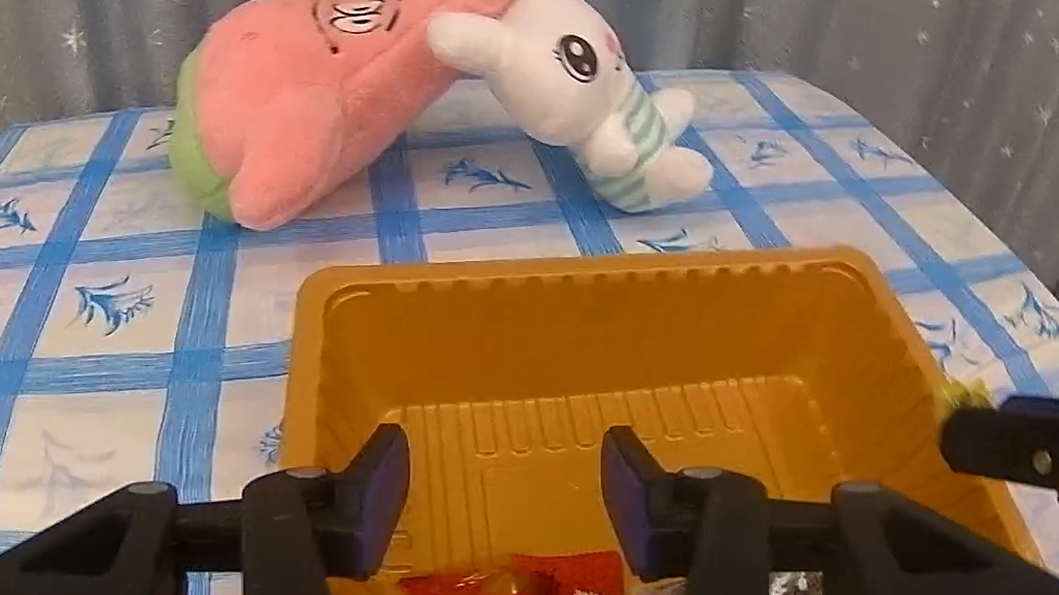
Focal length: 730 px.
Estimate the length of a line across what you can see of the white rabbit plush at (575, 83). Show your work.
Physical span ≈ 15.9 cm
Edges: (499, 19), (701, 191)
Span in pixels = √((701 − 499)² + (191 − 19)²) = 265 px
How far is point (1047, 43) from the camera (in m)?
0.810
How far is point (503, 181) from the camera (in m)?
0.501
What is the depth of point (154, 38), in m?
0.580
